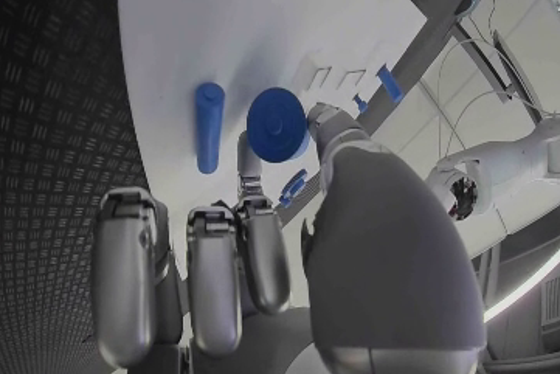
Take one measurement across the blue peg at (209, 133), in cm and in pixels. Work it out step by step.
True span: about 4.7 cm
Endpoints: (209, 83), (209, 173)
Span in the image = 173 - 83 = 90 px
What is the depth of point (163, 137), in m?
0.094
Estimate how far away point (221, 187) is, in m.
0.189
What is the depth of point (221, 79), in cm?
10.0
